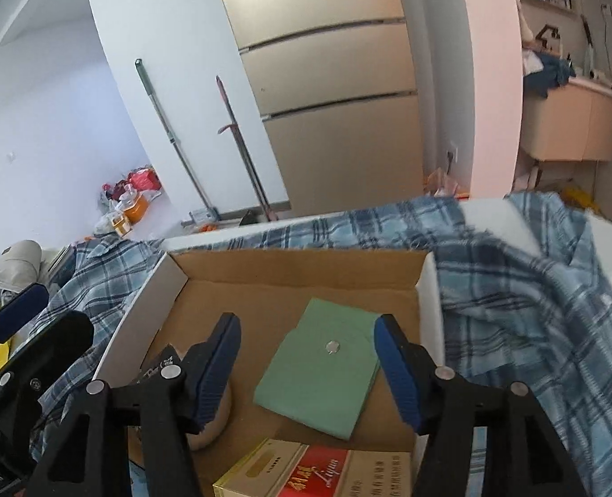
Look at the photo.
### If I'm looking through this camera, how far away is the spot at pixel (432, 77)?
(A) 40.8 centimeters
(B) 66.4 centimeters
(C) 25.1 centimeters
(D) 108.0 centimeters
D

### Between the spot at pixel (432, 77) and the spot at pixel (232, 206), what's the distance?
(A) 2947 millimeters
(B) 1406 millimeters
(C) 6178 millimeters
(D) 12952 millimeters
B

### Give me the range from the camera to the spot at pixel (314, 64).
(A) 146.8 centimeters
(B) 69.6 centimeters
B

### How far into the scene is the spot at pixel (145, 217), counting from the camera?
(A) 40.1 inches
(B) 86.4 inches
B

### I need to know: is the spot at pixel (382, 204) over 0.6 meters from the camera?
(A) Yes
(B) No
A

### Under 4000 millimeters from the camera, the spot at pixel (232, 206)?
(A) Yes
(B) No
A

